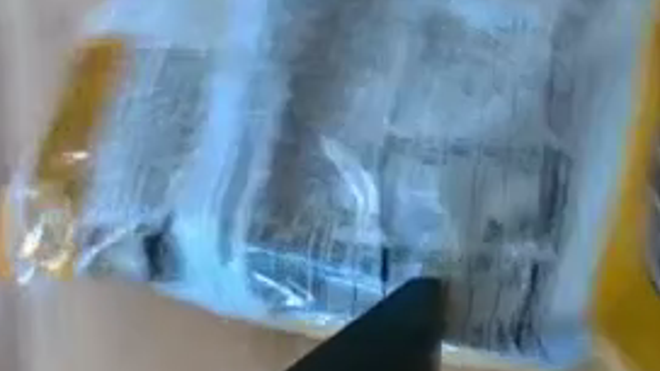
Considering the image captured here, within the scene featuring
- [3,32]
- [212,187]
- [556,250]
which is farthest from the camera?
[3,32]

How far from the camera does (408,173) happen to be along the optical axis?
11.1 cm

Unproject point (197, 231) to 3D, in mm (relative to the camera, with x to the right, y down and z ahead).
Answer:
(-18, 7, 121)

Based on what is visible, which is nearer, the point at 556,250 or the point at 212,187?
the point at 556,250

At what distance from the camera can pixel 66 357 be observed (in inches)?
6.48

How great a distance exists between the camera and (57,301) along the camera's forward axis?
0.565ft

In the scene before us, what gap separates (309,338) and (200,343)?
23mm

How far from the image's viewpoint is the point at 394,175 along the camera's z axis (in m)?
0.111

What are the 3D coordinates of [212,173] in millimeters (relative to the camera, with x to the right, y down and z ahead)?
(-17, -2, 123)

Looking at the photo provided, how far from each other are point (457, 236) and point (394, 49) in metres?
0.031

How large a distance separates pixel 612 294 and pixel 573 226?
0.033ft

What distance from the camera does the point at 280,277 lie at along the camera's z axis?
11.5 cm

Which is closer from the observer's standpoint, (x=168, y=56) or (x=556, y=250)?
(x=556, y=250)

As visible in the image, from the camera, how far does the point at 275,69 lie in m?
0.125

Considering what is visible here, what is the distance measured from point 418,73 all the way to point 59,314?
3.72 inches

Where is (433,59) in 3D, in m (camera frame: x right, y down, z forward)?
(0.015, -0.019, 0.115)

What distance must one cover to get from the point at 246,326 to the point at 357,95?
0.165 ft

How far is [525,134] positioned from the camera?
0.105 meters

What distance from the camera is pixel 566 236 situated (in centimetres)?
9.9

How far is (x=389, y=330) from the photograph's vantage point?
0.285 ft

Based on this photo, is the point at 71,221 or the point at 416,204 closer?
the point at 416,204

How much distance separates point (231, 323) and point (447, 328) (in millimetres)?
56

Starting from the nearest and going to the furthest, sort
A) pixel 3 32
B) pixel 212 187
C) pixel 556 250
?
pixel 556 250 < pixel 212 187 < pixel 3 32
